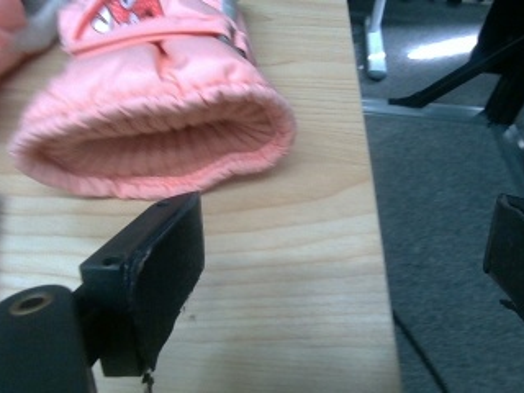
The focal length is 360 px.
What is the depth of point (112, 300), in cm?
6.2
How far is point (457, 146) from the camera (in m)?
1.153
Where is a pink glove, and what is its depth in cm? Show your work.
Pixel: (161, 118)
Edges: (35, 99), (282, 99)
Size in pixels = 282 - 35 = 247 px
Real size ≈ 8.7 cm
Depth = focal length * real size / size in pixels = 360 * 8.7 / 247 = 12.7 cm
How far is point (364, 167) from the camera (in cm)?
17.3
